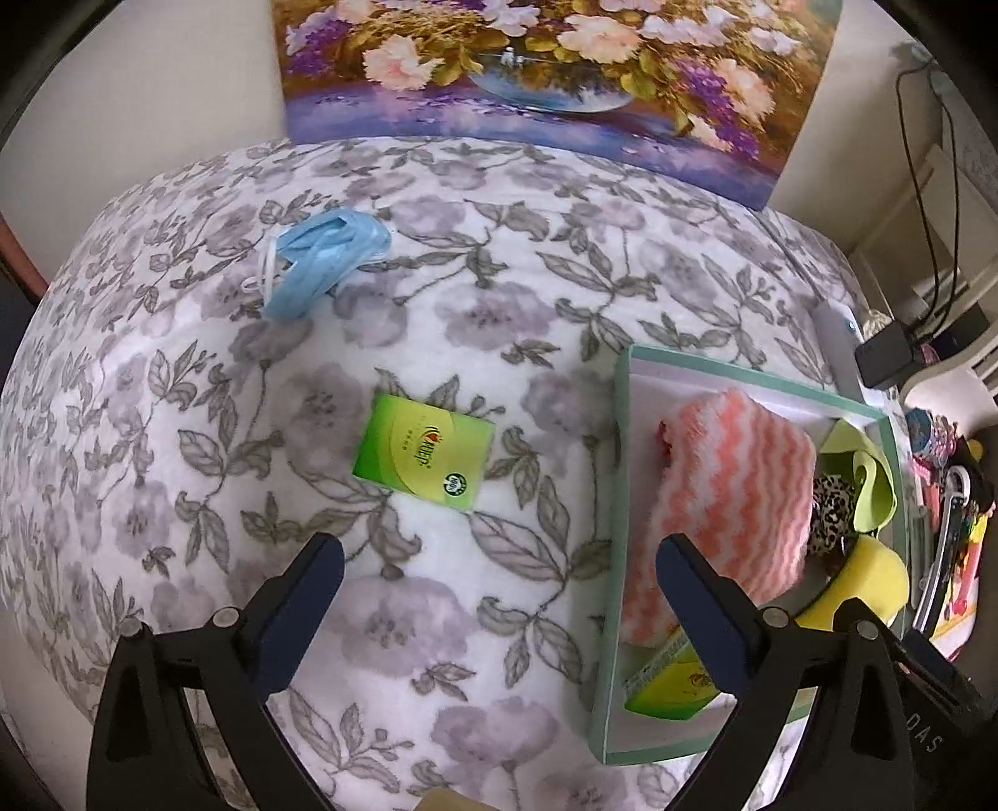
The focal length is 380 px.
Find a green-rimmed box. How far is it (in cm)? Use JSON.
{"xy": [656, 378], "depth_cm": 23.0}
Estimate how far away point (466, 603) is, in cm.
18.2
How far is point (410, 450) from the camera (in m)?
0.183
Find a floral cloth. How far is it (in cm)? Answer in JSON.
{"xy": [181, 437], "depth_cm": 19.9}
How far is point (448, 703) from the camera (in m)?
0.161
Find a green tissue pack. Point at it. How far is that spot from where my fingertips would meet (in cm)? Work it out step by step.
Where the fingertips would meet: at (496, 528), depth ≈ 13.1 cm
Green tissue pack: at (417, 448), depth ≈ 18.4 cm
Ahead = object depth - fingertip depth = 18.4 - 13.1 = 5.3 cm
Right of the fingertips ≈ -3.9 cm
Down from the fingertips ≈ -2.5 cm
Total distance = sqrt(ahead^2 + right^2 + down^2) = sqrt(5.3^2 + (-3.9)^2 + (-2.5)^2) = 7.0 cm
